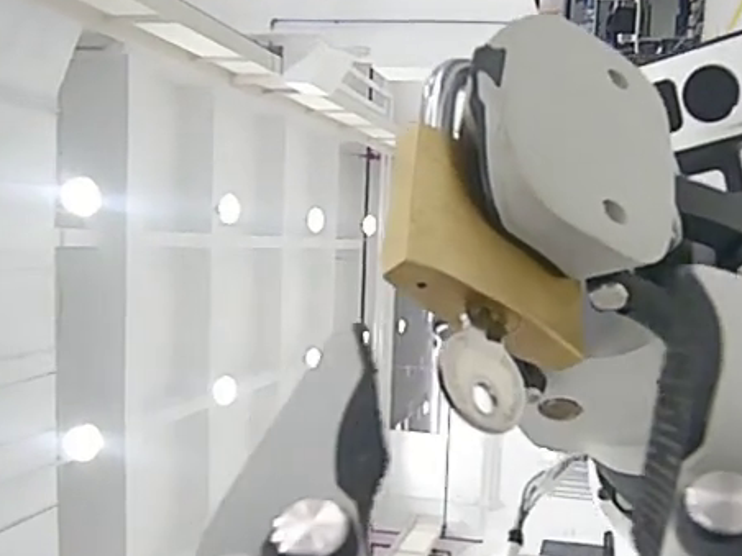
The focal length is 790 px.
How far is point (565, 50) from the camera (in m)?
0.183
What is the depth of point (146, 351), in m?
5.070
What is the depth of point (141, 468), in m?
5.192
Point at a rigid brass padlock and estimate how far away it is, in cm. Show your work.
Location: (463, 238)
Endpoints: (391, 176), (555, 368)
Apparent size = √((555 - 391)² + (368 - 176)²) = 253 px
Physical size ≈ 5.5 cm
Depth = focal length · physical size / apparent size = 790 · 5.5 / 253 = 17.2 cm
